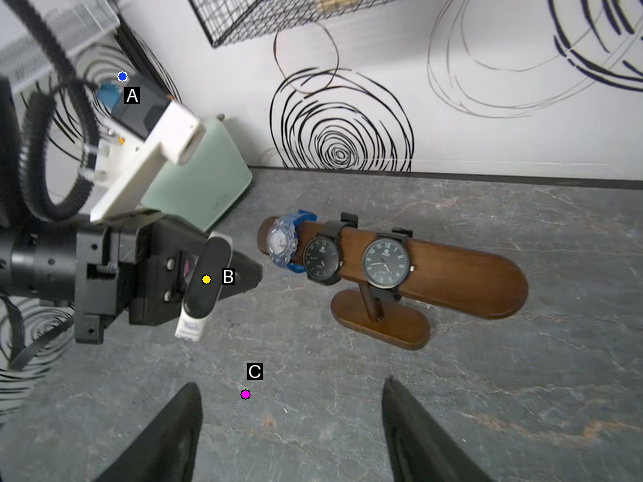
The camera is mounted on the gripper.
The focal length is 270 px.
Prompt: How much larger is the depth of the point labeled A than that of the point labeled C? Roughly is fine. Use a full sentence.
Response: Taking the point labeled C as the reference, the point labeled A is farther away by 22 cm.

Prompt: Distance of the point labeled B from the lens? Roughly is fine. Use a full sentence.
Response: In camera coordinates, the point labeled B has a depth of 15 cm.

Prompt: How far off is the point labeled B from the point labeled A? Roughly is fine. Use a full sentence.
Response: The Euclidean distance from the point labeled A to the point labeled B measures 69 cm.

